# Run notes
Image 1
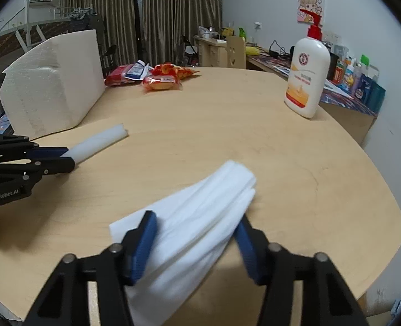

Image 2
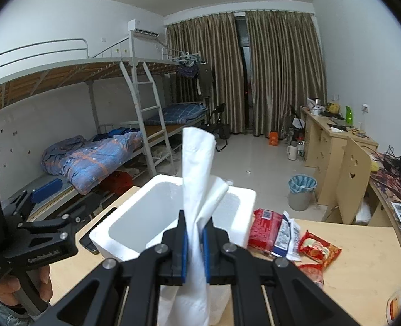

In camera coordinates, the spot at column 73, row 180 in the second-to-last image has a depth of 146 mm.
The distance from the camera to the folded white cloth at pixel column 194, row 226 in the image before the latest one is 99 mm.
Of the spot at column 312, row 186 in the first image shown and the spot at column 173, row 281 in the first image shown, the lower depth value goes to the spot at column 173, row 281 in the first image shown.
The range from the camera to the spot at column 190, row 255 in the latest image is 89 mm.
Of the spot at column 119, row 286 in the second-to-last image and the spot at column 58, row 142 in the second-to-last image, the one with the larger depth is the spot at column 58, row 142 in the second-to-last image.
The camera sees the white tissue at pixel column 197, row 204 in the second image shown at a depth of 104 mm.
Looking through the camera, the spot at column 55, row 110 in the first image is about 188 mm away.
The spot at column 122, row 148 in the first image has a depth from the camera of 184 mm.
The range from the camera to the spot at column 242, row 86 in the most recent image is 3131 mm.
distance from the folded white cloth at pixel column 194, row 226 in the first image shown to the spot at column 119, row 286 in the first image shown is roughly 58 mm
